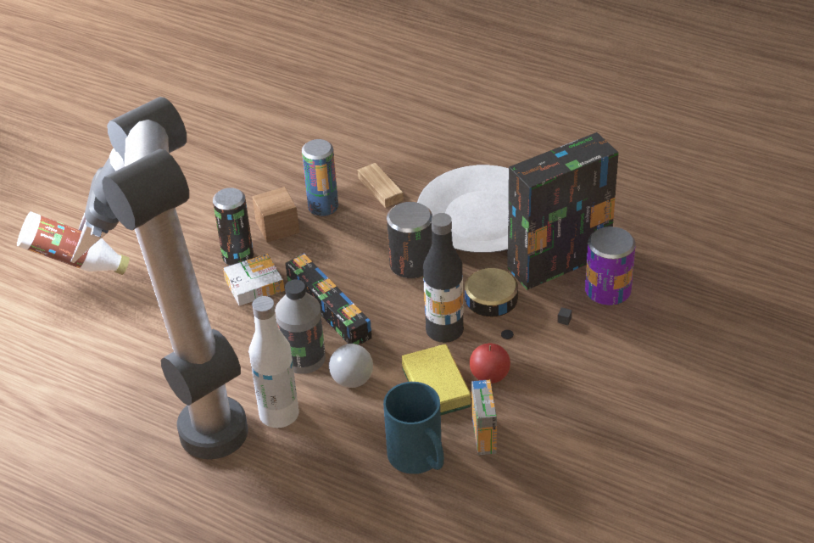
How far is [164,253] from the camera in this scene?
1.96 m

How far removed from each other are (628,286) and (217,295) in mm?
666

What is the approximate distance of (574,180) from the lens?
2.30m

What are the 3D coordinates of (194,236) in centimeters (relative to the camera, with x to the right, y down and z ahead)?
(-36.3, -6.0, 253.3)

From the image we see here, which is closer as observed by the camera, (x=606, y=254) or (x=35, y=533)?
(x=35, y=533)

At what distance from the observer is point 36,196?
103.38 inches

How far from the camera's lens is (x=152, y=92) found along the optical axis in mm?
2837

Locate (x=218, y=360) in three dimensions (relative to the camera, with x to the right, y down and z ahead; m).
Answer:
(-0.265, 0.124, 2.080)

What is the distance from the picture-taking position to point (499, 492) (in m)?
2.11

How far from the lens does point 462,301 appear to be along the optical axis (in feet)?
7.53

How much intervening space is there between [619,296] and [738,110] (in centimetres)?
56.8

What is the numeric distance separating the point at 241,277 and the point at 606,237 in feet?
1.95

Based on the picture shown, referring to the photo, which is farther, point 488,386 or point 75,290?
point 75,290

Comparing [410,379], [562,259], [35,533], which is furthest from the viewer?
[562,259]

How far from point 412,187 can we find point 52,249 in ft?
2.14

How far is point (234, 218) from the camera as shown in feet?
7.86

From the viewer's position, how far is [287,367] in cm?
214.1
